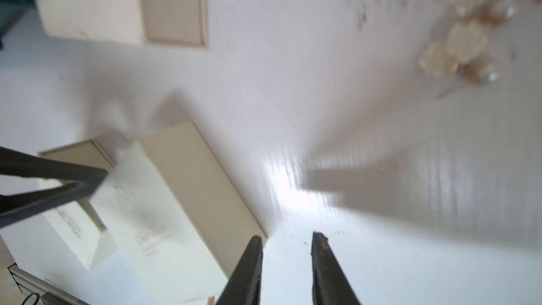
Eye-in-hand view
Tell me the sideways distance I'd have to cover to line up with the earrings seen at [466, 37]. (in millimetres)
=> I'd say 65 millimetres right.
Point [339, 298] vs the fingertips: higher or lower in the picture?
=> Point [339, 298] is lower in the picture.
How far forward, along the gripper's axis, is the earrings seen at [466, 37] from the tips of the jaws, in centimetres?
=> 1.6 centimetres in the pointing direction.
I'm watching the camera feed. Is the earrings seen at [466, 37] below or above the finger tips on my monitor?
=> In the camera image, the earrings seen at [466, 37] is above the finger tips.
